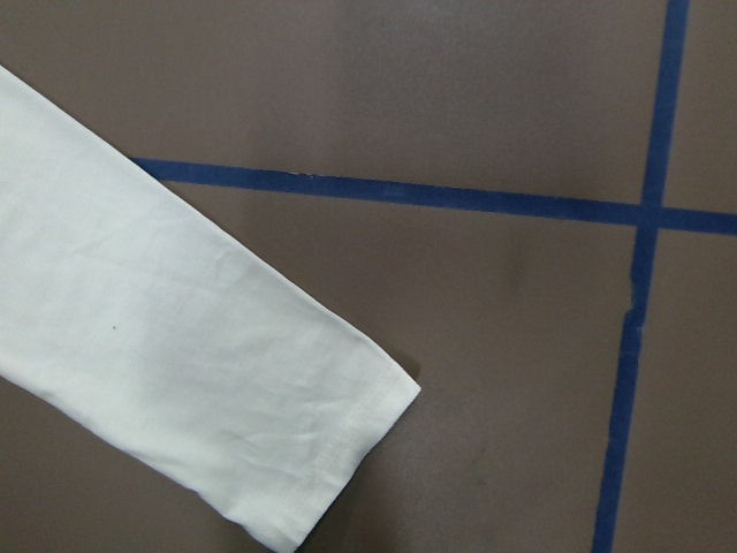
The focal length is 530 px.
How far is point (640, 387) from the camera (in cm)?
25.9
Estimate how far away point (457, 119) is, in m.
0.253
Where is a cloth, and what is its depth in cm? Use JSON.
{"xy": [144, 323], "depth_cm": 26.7}
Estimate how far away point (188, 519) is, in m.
0.283
